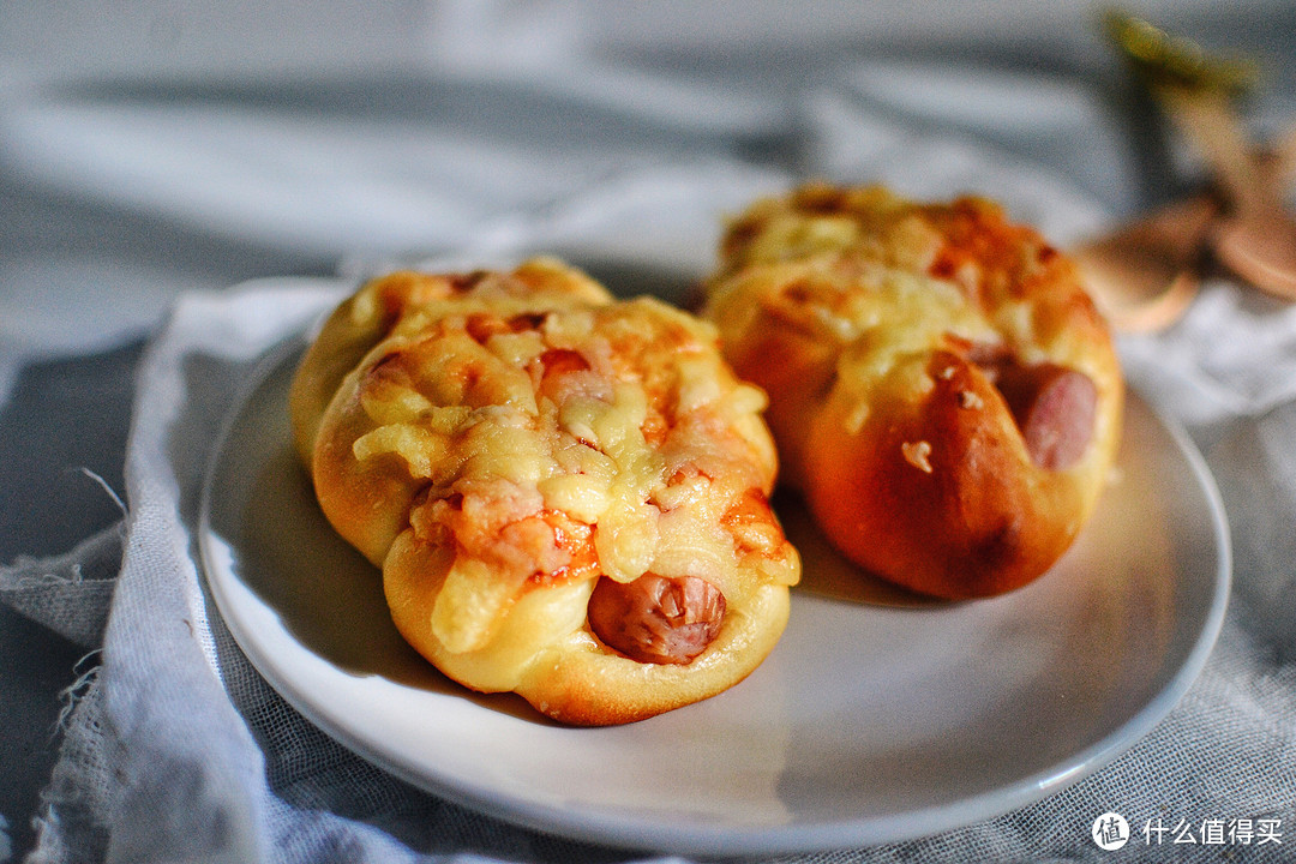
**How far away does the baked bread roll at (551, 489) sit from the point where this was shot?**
~0.270 m.

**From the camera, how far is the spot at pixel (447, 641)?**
~0.263 m.

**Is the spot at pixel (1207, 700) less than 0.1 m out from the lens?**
No.

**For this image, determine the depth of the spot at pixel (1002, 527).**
~0.298 m.

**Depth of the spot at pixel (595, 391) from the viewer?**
~0.290 m.

